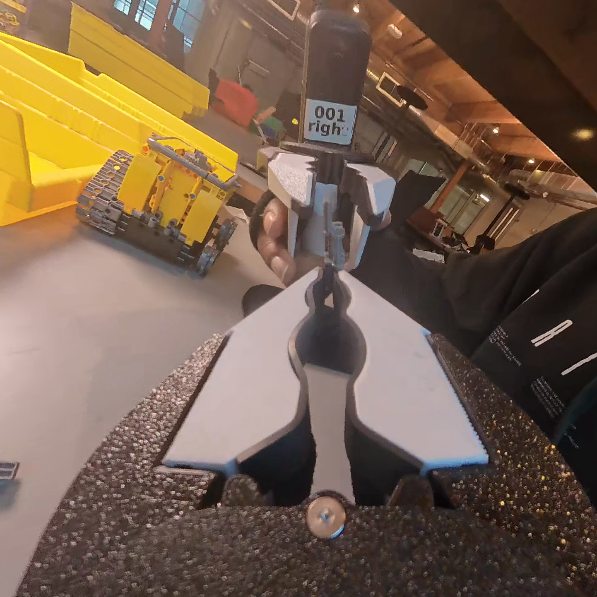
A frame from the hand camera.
From where the picture was taken, pixel (196,374) is about 3 inches away.
Of pixel (424,15) and pixel (426,268), the one farther from the camera is pixel (424,15).
Pixel (376,17) has a depth from the camera of 175 inches.
The camera depth at pixel (17,57) is 17 inches.
Along the camera's viewing axis, pixel (203,173) is 14 inches out.
Taking depth into account, pixel (196,374) and pixel (426,268) are 16 inches apart.
In the real scene, pixel (424,15) and pixel (203,173) are separated by 167 inches, point to point.
The camera depth at pixel (91,332) is 10 inches.
